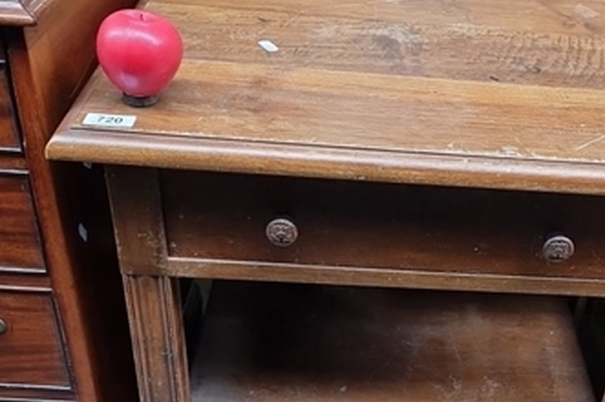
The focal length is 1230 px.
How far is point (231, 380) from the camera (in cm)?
129.1
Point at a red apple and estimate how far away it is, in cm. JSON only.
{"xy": [139, 53], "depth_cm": 97.6}
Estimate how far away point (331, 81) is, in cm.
107.9
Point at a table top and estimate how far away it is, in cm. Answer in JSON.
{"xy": [421, 74], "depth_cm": 110.7}
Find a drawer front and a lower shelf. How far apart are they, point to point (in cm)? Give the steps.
Drawer front: at (413, 227), depth ≈ 105.8 cm
Lower shelf: at (390, 373), depth ≈ 132.8 cm
Gap in the image plane ≈ 15.0 cm
Depth gap = 132.8 − 105.8 = 27.0 cm
Distance = √(gap in the image plane² + depth gap²) = √(15.0² + 27.0²) = 30.9 cm
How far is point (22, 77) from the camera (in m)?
1.011
